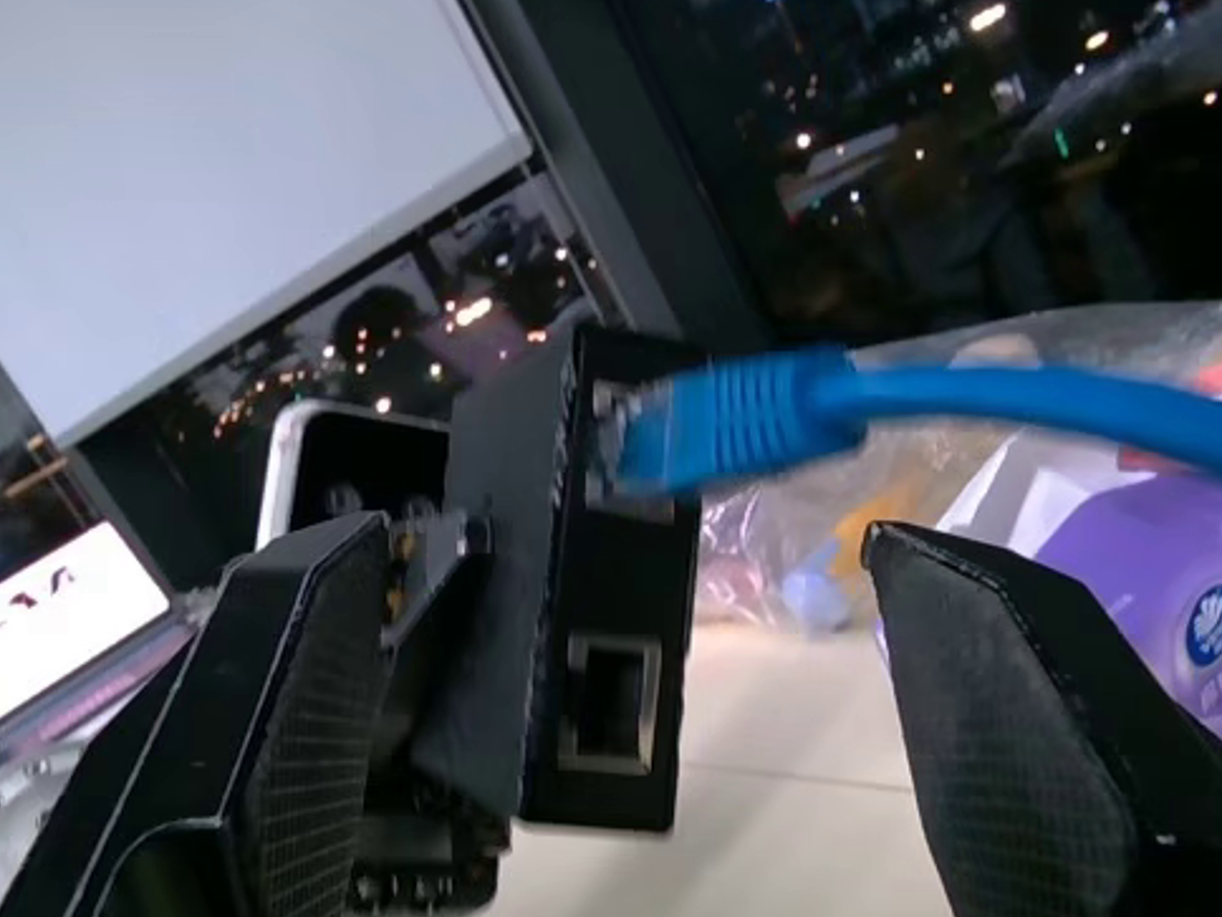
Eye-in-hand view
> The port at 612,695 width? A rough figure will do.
11mm
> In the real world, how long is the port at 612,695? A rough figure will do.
16mm
